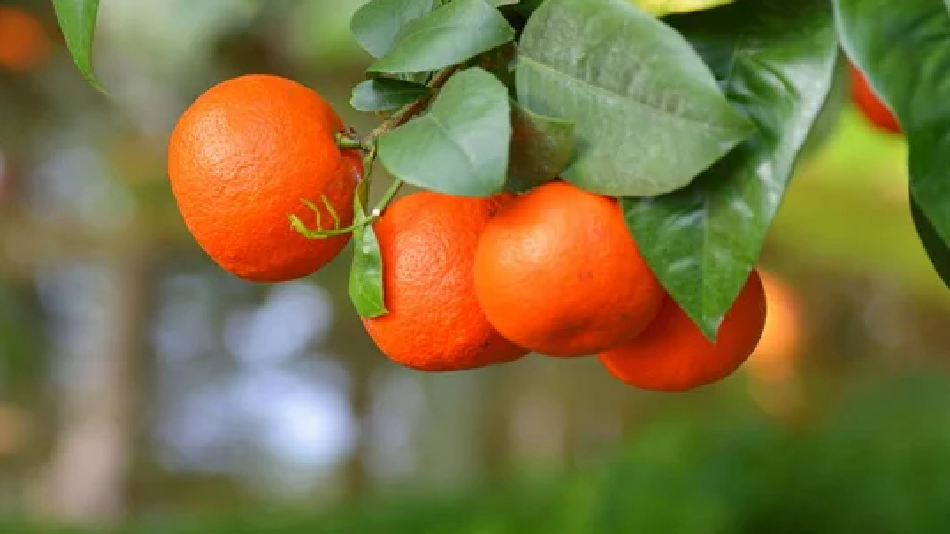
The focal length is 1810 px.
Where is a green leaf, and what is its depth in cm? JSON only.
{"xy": [761, 167], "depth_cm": 50.4}
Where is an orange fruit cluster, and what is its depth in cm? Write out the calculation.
Position in the image: (439, 251)
Endpoints: (168, 151), (742, 363)
Span in the image = sqrt((742 - 168)**2 + (363 - 151)**2) = 612 px
Actual span ~ 19.1 cm
Distance = focal length * actual span / span in the image = 1810 * 19.1 / 612 = 56.5 cm
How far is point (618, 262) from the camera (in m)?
0.53
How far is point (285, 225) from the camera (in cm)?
56.9
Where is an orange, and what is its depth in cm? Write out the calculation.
Position in the image: (262, 175)
Endpoints: (234, 78), (291, 278)
Span in the image = sqrt((291 - 234)**2 + (278 - 78)**2) = 208 px
Actual span ~ 6.5 cm
Distance = focal length * actual span / span in the image = 1810 * 6.5 / 208 = 56.6 cm
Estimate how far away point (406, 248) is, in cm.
56.4
